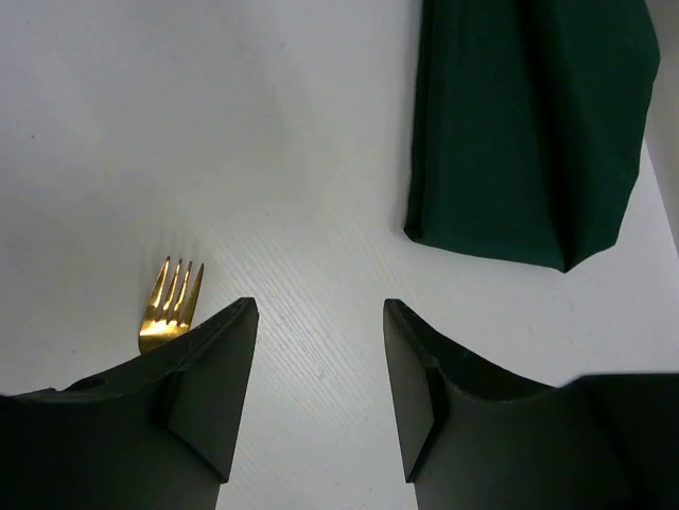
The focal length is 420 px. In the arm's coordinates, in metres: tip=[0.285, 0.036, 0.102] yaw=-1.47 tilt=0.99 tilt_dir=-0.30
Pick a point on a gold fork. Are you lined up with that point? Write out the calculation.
Gold fork: pixel (171, 303)
Going straight down, the gripper lands at: (248, 290)
Error right in the image ≈ -0.041 m
Error up in the image ≈ -0.005 m
Image right, in the arm's axes = (cos(yaw), sin(yaw)) = (cos(-1.47), sin(-1.47)) = (0.101, -0.995)
Image up, in the arm's axes = (-sin(yaw), cos(yaw)) = (0.995, 0.101)
Move = error right * image right + error up * image up = -0.041 * (0.101, -0.995) + (-0.005) * (0.995, 0.101) = (-0.009, 0.040) m
Target = tip + move = (0.285, 0.036) + (-0.009, 0.040) = (0.276, 0.076) m
Length of the move = sqrt((-0.009)^2 + 0.040^2) = 0.041 m
Lined up (within 0.02 m)? 0.041 >= 0.02, so no
